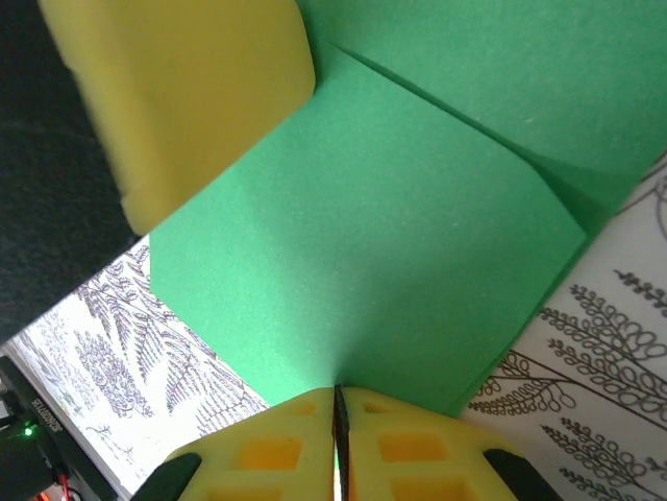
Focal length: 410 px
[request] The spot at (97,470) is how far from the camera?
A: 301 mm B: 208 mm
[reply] A: 301 mm
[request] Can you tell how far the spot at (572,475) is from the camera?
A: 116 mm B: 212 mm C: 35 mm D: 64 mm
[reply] D: 64 mm
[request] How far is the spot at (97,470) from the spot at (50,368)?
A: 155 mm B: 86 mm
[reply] B: 86 mm
